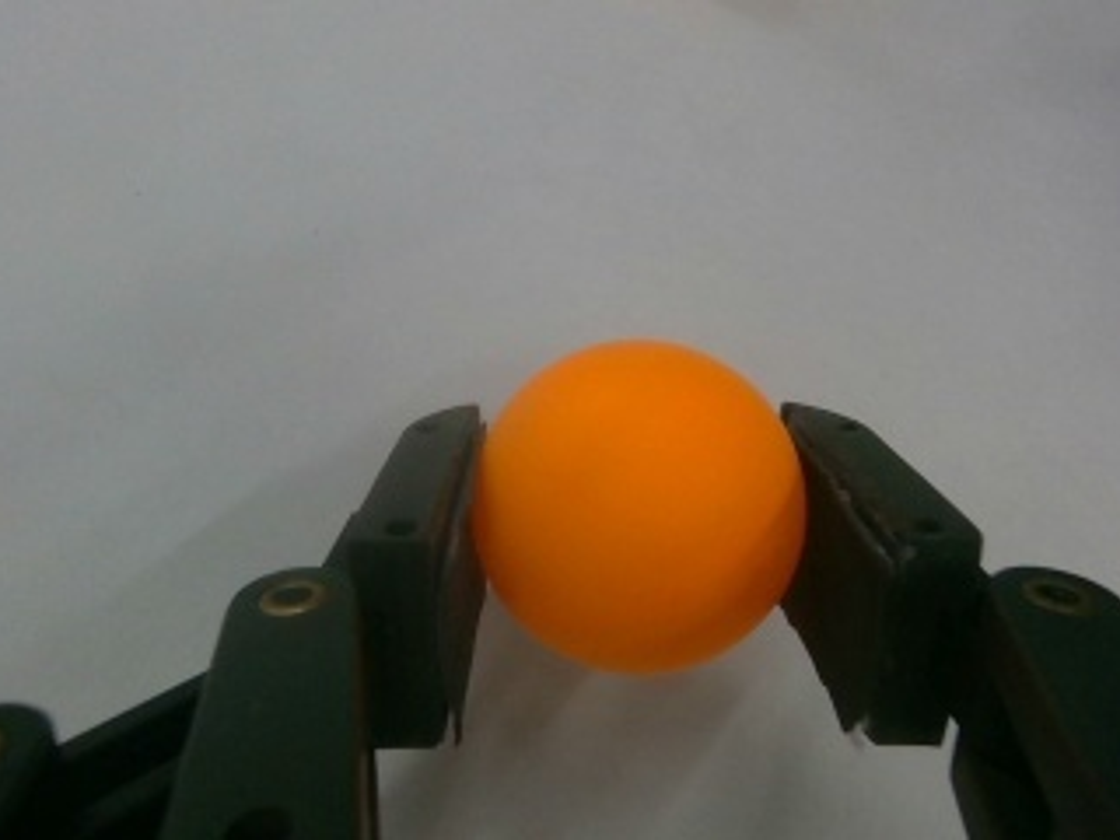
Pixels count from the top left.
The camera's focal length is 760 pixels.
Planning a pinch grasp on the orange ball: how wide is it? I need it in inches. Leave out the unit.
1.4
The orange ball — depth? I need it in inches. Leave out the unit.
3.0
